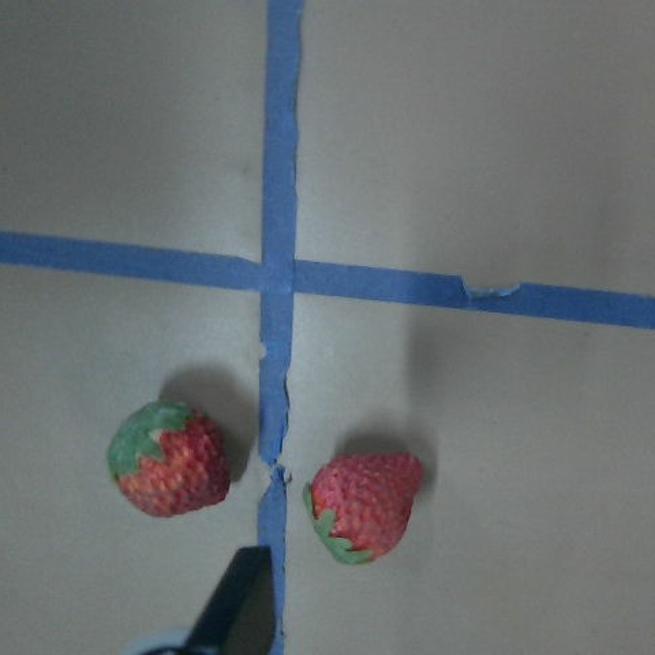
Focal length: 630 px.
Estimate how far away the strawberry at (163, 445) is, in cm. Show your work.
Real size ≈ 3.2 cm
Endpoints: (153, 402), (180, 512)
Size in the image = √((180 - 153)² + (512 - 402)²) = 113 px
Distance = focal length × real size / size in the image = 630 × 3.2 / 113 = 17.8 cm
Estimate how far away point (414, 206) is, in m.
0.175
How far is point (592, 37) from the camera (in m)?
0.159
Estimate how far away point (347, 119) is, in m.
0.169
